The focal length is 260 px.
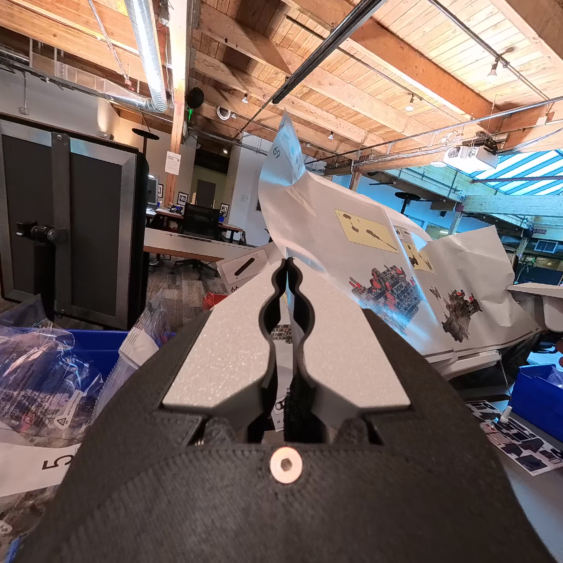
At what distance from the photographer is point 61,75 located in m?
4.935

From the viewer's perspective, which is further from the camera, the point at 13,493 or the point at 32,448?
the point at 32,448

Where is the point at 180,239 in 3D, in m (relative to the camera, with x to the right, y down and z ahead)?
(-0.703, -0.293, 1.835)

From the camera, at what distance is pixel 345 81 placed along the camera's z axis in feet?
14.004

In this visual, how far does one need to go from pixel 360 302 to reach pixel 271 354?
162 mm

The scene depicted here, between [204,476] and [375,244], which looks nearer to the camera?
[204,476]

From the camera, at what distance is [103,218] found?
42.7cm

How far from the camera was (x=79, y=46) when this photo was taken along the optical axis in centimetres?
474.9

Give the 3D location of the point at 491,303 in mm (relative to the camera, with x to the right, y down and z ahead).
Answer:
(311, 33, 370)

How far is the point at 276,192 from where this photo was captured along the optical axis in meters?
0.178

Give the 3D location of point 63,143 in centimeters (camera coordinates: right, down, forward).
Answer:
(-32.8, -20.9, 40.3)

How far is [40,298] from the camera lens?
29.2 centimetres

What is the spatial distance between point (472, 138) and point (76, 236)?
5.378 m

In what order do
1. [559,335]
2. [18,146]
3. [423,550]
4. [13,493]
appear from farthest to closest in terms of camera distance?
[18,146] → [559,335] → [13,493] → [423,550]

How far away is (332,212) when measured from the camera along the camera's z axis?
0.248m

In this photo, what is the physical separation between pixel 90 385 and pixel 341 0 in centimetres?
409.1

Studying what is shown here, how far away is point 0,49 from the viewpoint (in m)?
4.572

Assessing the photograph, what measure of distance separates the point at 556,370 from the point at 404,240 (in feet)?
2.119

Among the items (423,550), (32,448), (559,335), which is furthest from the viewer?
(559,335)

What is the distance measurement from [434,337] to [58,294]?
1.975ft

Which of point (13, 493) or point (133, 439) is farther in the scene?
point (13, 493)

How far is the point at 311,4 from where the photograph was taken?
8.953ft

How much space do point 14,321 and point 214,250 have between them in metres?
1.481
